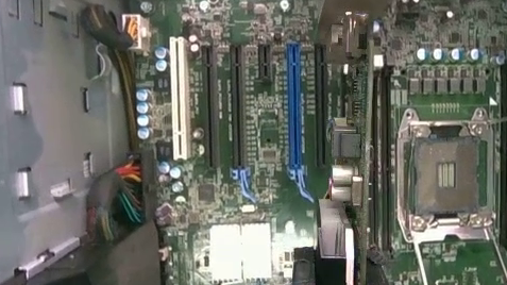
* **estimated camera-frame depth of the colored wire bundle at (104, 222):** 23.8 centimetres
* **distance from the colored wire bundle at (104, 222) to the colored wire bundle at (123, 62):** 11.2 centimetres
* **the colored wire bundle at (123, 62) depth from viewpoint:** 28.7 centimetres
